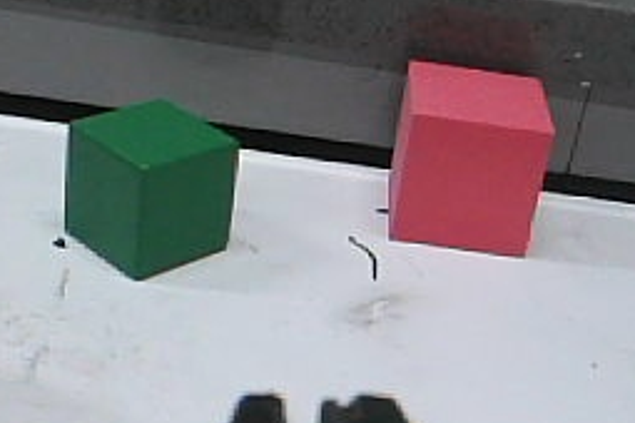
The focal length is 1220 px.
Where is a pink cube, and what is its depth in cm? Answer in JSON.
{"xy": [474, 153], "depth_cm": 50.2}
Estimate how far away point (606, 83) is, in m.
0.560
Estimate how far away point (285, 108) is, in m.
0.580
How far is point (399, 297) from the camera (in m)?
0.483
